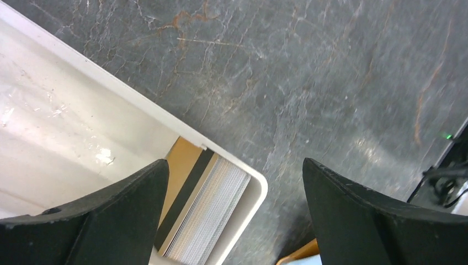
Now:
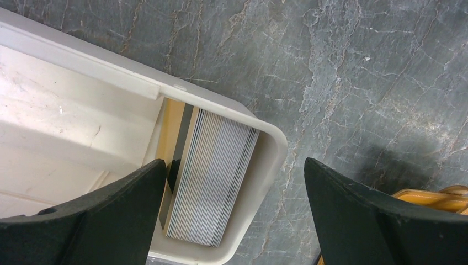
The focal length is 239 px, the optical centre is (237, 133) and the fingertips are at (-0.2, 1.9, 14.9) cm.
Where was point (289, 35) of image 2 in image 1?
[265, 117]
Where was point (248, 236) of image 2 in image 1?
out of view
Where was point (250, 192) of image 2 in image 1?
[236, 222]
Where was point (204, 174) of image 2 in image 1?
[207, 206]
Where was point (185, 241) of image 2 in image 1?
[178, 260]
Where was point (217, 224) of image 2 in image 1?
[206, 247]
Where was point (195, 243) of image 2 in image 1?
[185, 262]
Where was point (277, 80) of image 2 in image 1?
[252, 145]
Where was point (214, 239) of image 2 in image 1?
[201, 259]
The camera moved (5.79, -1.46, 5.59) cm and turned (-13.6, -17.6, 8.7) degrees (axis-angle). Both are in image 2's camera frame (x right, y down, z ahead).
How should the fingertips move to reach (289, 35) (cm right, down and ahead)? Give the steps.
Match in image 1: (265, 117)
Lens distortion: small
Without the rotation = (265, 117) rotated by (13.6, 17.6, -8.7) degrees = (340, 43)
Disparity in x = 340 - 289 = 51 px
Pixels from centre = 340 - 237 = 103 px
Depth = (focal length * move right - pixels from centre * move ahead) / disparity = (239 * 5.79 - 103 * 5.59) / 51 = (1383.81 - 575.77) / 51 = 808.04 / 51 = 15.8 cm
Right of the camera = (x - centre x) * depth / focal length = (289 - 237) * 15.8 / 239 = 3.4 cm
Down from the camera = (y - centre y) * depth / focal length = (35 - 133) * 15.8 / 239 = -6.5 cm
From the fingertips = (right, down, depth) - fingertips = (3.4, -6.5, 15.8) - (-0.2, 1.9, 14.9) = (3.6, -8.4, 0.9) cm
If I closed now, would that point be between the fingertips? no
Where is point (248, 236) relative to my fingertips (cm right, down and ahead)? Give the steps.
Match in image 1: out of view, so can't triangulate
Depth ≈ 22.1 cm
Right of the camera = (x - centre x) * depth / focal length = (248 - 237) * 22.1 / 239 = 1.0 cm
Down from the camera = (y - centre y) * depth / focal length = (236 - 133) * 22.1 / 239 = 9.5 cm
From the fingertips = (right, down, depth) - fingertips = (1.0, 9.5, 22.1) - (-0.2, 1.9, 14.9) = (1.2, 7.6, 7.2) cm
If I closed now, would that point be between the fingertips? no
